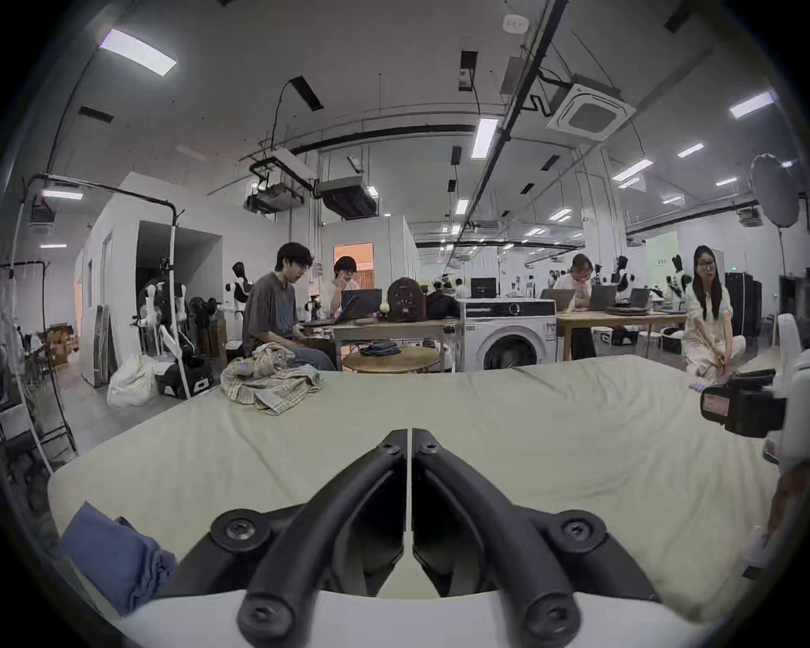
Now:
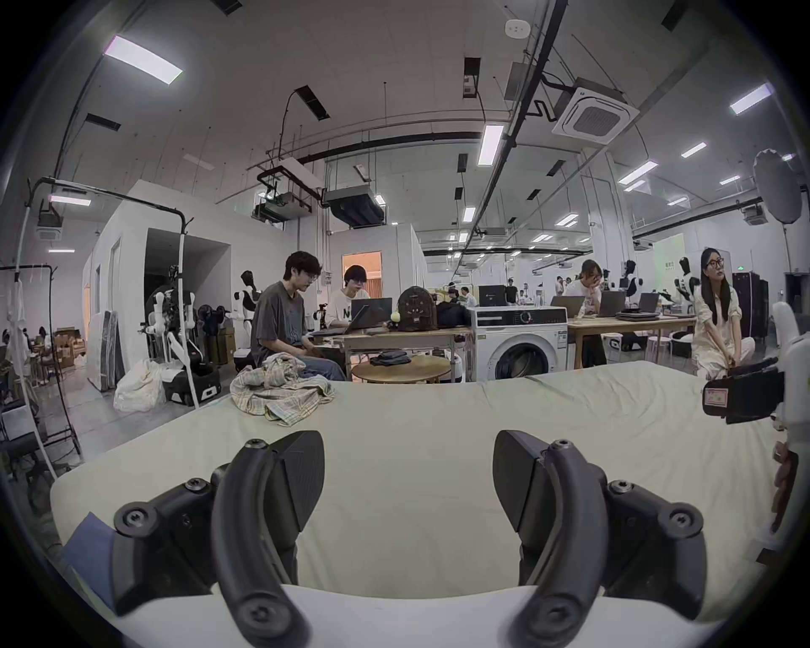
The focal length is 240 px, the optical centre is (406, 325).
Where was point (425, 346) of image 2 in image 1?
[415, 337]
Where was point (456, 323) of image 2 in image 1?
[445, 314]
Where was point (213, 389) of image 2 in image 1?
[205, 381]
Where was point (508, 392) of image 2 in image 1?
[494, 382]
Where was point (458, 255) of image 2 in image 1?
[451, 247]
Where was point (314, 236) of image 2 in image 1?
[305, 227]
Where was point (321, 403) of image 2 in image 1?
[309, 392]
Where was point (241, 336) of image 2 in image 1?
[233, 327]
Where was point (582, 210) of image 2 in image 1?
[576, 205]
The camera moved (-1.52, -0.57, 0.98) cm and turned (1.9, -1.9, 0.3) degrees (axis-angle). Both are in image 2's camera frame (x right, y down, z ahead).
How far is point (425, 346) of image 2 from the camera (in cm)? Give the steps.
In image 1: (415, 337)
Lens distortion: small
With the camera's turn undone = (415, 337) rotated by (-1.9, 1.9, -0.3) degrees = (423, 345)
Shift in x = 423 - 425 = -2 px, too small to triangulate
Estimated depth ~ 147.1 cm
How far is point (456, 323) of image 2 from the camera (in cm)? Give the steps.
In image 1: (445, 314)
Lens distortion: small
With the camera's turn undone = (445, 314) rotated by (-1.9, 1.9, -0.3) degrees = (453, 322)
Shift in x = 453 - 456 = -3 px, too small to triangulate
Estimated depth ~ 142.0 cm
